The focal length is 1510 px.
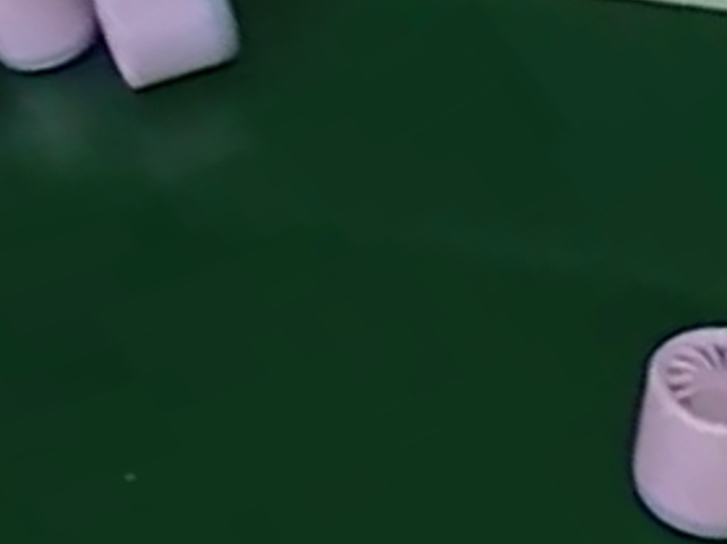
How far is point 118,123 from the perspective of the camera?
74.7cm

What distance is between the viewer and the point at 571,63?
731 mm

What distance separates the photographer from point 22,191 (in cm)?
75.1

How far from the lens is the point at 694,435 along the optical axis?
49.8 centimetres

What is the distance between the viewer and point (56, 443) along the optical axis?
859 millimetres

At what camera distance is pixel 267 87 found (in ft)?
2.44

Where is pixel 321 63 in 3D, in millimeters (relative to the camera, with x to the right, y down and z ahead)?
(-19, -100, 738)

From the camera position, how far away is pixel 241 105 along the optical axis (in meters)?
0.75

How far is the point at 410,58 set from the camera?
72.6 cm

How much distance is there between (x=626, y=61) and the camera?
73.0 cm
